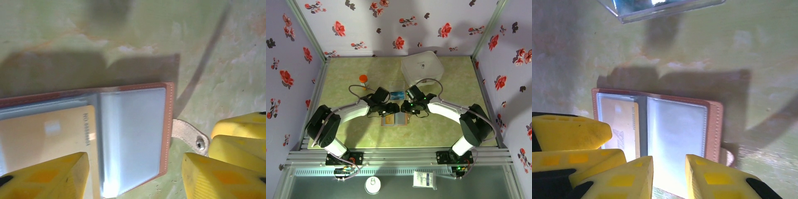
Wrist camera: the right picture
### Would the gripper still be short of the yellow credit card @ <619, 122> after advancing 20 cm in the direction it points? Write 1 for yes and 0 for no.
0

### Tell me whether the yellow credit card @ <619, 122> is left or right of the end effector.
Left

